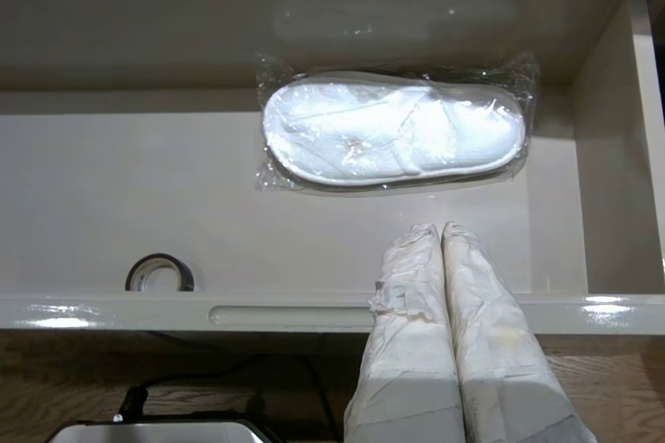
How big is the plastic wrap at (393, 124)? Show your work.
Physical size ≈ 28.3 cm
Opposite edges: (263, 126), (531, 122)
Size in the image = √((531 - 263)² + (126 - 122)²) = 268 px
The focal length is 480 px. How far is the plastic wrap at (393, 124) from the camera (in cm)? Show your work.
Distance from the camera = focal length × physical size / size in the image = 480 × 28.3 / 268 = 50.7 cm
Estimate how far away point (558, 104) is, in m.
0.543
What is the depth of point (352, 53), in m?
0.492
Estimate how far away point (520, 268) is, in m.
0.501
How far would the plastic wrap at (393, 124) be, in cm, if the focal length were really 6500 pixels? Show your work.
Distance from the camera = focal length × physical size / size in the image = 6500 × 28.3 / 268 = 686.4 cm
